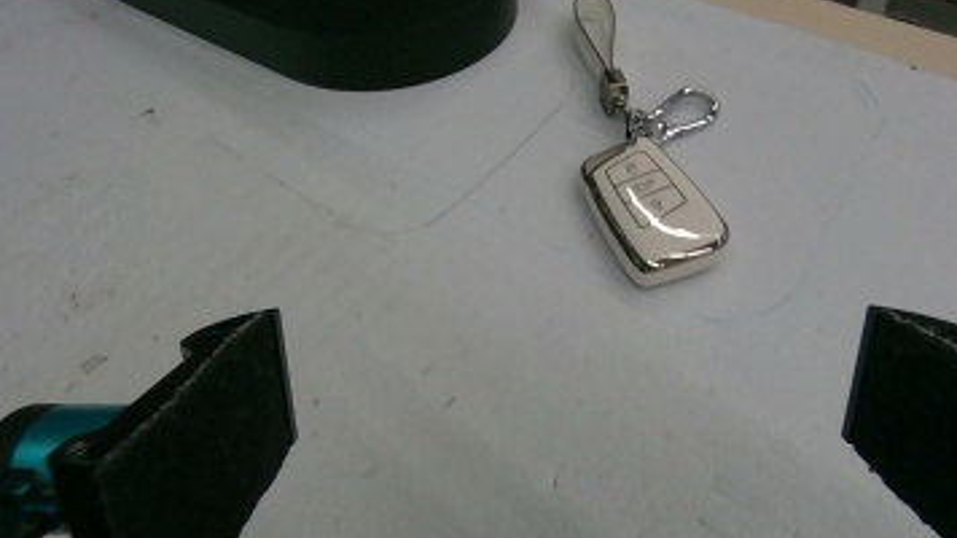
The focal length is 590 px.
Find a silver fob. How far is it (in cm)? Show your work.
Location: (662, 221)
Edge pixels: (605, 239), (692, 186)
Size in the image = sqrt((692 - 605)^2 + (239 - 186)^2) = 102 px
Real size: about 4.0 cm
Distance = focal length * real size / size in the image = 590 * 4.0 / 102 = 23.1 cm
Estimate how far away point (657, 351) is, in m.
0.201
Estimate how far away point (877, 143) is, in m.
0.260
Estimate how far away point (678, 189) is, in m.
0.223
